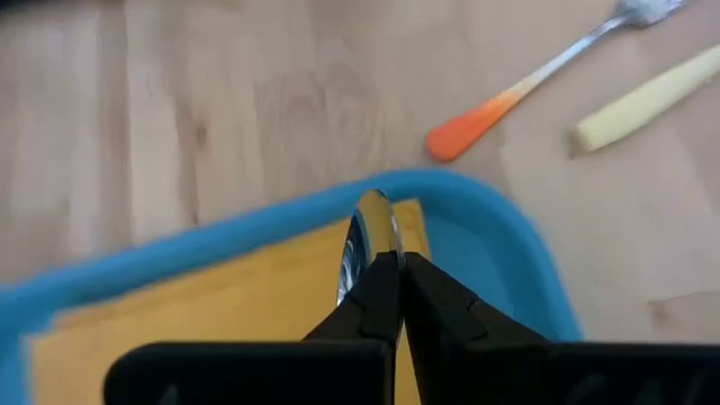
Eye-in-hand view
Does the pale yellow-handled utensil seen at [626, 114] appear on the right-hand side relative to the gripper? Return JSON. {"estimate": true}
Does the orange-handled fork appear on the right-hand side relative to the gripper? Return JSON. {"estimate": true}
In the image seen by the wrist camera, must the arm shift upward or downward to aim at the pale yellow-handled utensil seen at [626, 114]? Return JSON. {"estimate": "up"}
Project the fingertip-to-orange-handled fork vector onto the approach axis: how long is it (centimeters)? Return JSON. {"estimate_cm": 12.2}
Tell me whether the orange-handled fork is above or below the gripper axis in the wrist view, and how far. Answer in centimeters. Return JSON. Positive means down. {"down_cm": -1.8}
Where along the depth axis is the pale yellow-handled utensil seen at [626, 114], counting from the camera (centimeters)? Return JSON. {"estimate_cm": 20.3}
